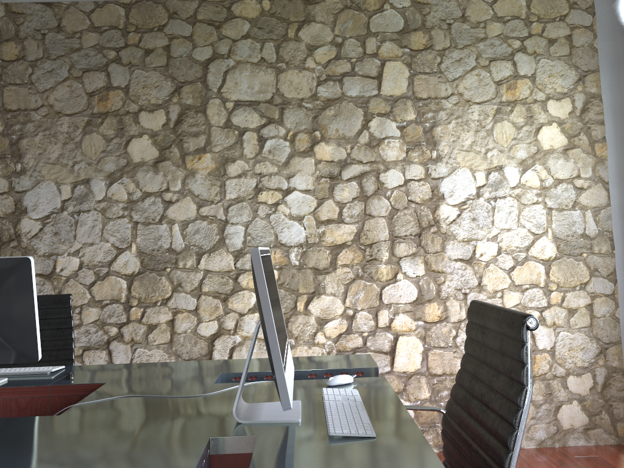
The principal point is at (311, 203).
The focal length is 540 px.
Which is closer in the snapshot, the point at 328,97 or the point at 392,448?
the point at 392,448

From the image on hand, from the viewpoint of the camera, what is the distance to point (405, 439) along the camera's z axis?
4.36 feet

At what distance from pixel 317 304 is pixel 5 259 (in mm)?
1700

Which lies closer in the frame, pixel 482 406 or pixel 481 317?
pixel 482 406

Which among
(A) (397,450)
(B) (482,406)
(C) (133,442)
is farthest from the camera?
(B) (482,406)

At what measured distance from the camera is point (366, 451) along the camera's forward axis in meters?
1.26

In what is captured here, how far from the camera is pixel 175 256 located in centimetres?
322

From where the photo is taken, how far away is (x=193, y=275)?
10.5ft

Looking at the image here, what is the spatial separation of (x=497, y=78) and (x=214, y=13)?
5.92 ft

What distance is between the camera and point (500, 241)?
3.27 m

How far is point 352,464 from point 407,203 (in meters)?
2.23

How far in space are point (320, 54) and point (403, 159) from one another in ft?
2.71

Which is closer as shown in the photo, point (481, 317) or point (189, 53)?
point (481, 317)

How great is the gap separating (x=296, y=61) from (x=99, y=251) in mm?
1653

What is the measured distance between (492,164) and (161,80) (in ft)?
6.84

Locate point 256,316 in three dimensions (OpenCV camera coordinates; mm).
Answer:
(-326, 666, 3190)

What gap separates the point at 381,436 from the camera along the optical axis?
1.36 m

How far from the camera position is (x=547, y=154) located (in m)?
3.32

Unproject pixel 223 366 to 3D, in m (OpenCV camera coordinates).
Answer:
(-0.37, 0.68, 2.24)

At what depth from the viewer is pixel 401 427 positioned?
4.64ft

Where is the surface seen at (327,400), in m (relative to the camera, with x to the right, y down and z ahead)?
(0.05, 0.60, 1.63)

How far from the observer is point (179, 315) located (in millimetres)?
3184

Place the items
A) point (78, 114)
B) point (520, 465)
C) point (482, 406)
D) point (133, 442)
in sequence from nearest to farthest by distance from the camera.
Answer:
point (133, 442) → point (482, 406) → point (520, 465) → point (78, 114)
